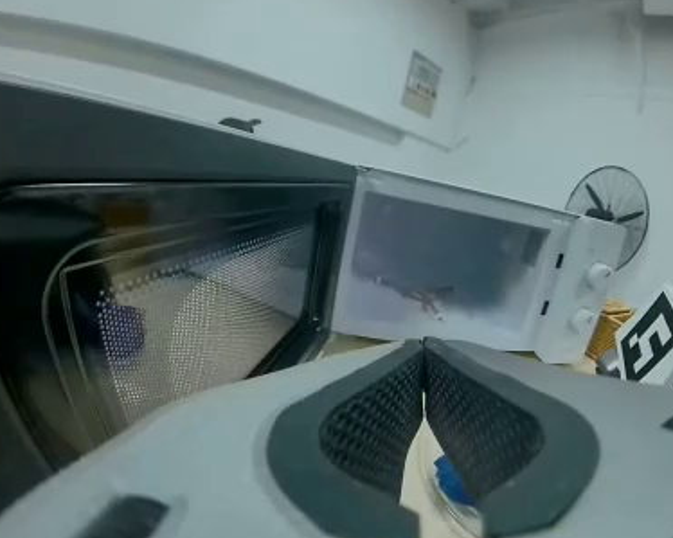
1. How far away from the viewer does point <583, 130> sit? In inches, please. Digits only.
54.9
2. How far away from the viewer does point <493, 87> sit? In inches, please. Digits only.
79.4
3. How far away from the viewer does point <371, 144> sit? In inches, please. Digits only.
85.8
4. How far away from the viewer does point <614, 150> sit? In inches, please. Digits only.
48.3
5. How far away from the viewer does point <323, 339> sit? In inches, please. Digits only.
14.3
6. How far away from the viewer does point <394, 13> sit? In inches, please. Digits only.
63.1
